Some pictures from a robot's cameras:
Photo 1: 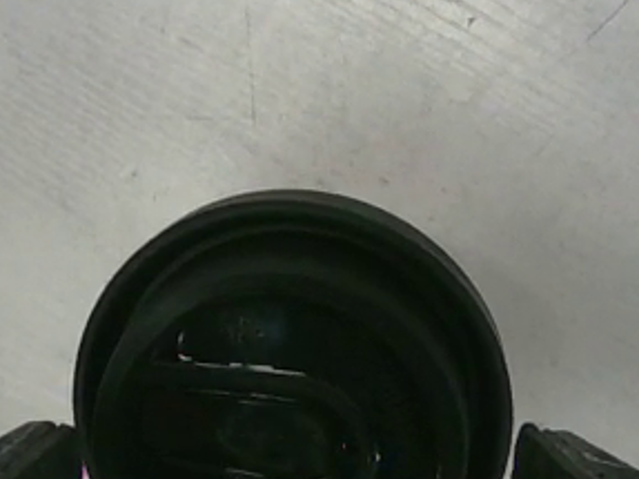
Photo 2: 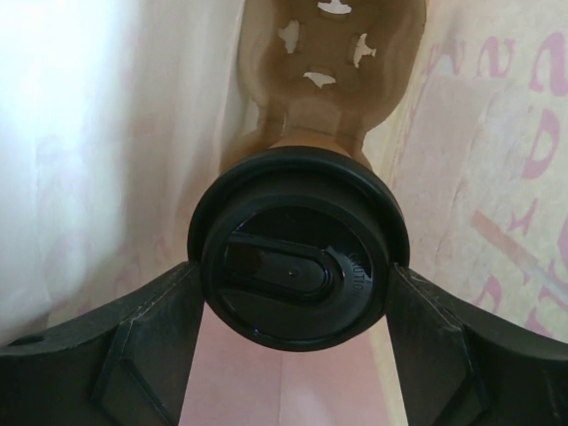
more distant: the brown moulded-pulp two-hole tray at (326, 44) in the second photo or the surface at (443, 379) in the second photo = The brown moulded-pulp two-hole tray at (326, 44) in the second photo
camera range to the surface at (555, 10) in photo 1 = 9.5 inches
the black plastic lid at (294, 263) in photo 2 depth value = 5.3 inches
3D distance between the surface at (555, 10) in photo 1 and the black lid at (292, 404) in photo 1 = 5.6 inches
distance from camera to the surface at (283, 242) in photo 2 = 5.2 inches
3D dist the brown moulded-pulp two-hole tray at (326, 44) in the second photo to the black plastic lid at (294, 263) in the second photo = 4.9 inches
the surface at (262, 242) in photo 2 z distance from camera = 5.2 inches
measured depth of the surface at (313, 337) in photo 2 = 5.8 inches
